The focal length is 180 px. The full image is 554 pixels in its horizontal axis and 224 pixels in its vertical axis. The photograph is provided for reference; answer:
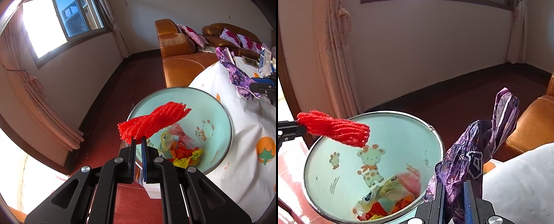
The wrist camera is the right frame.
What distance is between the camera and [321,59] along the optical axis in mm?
915

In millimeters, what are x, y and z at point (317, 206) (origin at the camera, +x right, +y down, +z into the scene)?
(-131, 109, 185)

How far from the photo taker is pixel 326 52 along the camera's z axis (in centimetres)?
86.3

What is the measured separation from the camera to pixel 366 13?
101.3 cm

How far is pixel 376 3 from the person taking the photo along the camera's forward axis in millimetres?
1016

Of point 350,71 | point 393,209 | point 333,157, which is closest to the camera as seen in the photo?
point 333,157

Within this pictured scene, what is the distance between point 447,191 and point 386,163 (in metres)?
0.31

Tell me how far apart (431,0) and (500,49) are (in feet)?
4.09

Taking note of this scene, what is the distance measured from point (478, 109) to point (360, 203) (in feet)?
4.46

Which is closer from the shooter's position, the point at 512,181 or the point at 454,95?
the point at 512,181

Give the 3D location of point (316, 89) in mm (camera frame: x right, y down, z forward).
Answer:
(-614, -157, 1002)

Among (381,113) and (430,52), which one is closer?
(381,113)

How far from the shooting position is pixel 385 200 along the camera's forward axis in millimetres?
384

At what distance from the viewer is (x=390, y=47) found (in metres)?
1.24

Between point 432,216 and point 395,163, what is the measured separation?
1.088 ft

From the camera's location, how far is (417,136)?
12.87 inches

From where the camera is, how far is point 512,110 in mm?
143

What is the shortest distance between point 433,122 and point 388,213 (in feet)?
3.38

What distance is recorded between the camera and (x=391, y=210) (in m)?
0.38

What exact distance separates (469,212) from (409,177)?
0.993ft

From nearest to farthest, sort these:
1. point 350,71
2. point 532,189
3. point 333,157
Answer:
point 532,189 → point 333,157 → point 350,71

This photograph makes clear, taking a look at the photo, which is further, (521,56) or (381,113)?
(521,56)

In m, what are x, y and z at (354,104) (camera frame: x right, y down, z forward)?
(-0.374, -0.055, 1.063)
